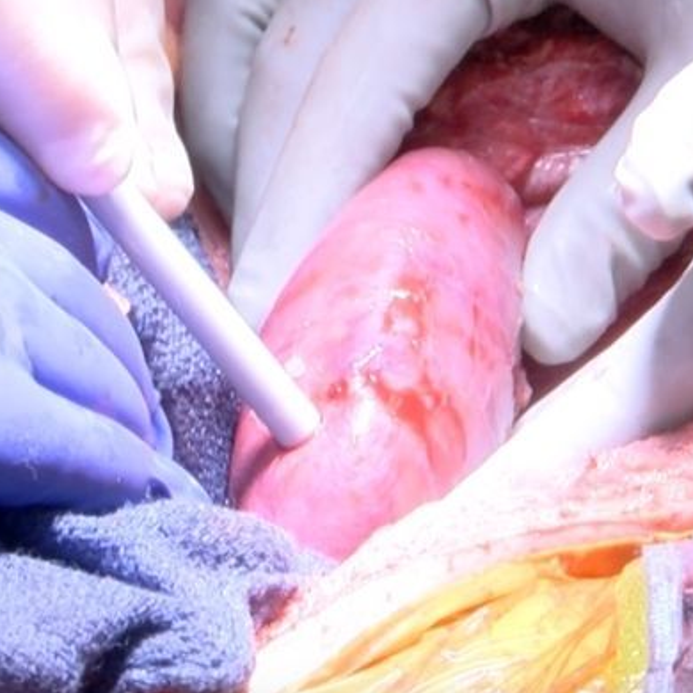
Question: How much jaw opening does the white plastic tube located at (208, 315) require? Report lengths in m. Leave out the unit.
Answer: 0.010

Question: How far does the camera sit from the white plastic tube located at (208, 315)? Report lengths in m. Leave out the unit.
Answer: 0.502

